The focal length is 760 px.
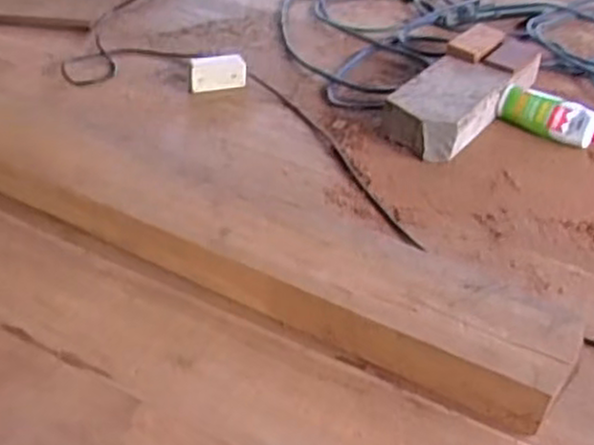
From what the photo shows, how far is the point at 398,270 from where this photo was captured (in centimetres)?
95.0

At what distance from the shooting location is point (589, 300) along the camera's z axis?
1.02 metres

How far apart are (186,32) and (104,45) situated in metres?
0.17

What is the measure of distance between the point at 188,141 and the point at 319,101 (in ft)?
0.86

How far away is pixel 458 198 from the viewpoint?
1201 millimetres

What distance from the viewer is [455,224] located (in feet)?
3.77

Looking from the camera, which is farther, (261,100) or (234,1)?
(234,1)

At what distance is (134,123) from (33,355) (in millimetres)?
505

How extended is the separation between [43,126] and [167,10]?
615 millimetres

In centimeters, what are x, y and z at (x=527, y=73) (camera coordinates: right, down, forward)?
(42.9, -27.8, 139.1)

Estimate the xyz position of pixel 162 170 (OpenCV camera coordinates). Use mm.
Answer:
(-187, -72, 1078)

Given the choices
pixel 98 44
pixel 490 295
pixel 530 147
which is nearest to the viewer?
pixel 490 295

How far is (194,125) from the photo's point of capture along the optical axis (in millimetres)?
1336

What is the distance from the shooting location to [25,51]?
4.902ft

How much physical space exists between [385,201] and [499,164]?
0.24 meters

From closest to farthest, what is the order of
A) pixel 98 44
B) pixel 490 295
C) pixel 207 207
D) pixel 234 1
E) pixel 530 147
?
pixel 490 295
pixel 207 207
pixel 530 147
pixel 98 44
pixel 234 1

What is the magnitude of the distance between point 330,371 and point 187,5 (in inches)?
41.39

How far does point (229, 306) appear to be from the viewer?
101.8 cm

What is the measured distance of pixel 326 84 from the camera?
1.47 meters

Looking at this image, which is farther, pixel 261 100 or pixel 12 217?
pixel 261 100

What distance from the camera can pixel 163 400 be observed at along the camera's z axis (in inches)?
35.32

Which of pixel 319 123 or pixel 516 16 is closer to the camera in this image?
pixel 319 123

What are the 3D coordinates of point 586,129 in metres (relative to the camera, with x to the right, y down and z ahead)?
(0.500, -0.160, 1.283)
